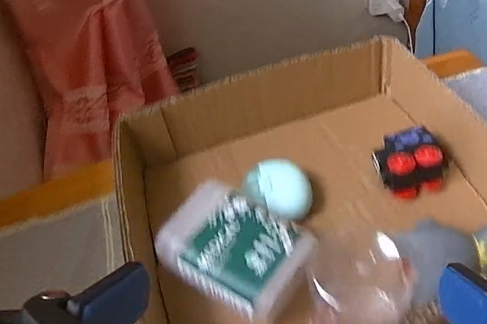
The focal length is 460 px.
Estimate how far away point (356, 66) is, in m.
0.40
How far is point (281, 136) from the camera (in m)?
0.41
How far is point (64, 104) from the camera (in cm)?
74.1
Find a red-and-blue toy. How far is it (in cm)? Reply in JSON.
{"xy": [413, 162], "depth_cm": 31.4}
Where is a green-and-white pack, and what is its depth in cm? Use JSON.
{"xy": [236, 253], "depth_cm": 25.9}
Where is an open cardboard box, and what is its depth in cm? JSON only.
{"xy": [276, 93], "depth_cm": 39.1}
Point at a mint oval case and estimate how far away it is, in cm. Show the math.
Pixel: (279, 187)
Opposite edges: (251, 169), (312, 205)
Span in pixels = sqrt((312 - 251)**2 + (205 - 169)**2) = 71 px
Real span ~ 5.4 cm
Depth = focal length * real span / span in pixels = 460 * 5.4 / 71 = 35.0 cm
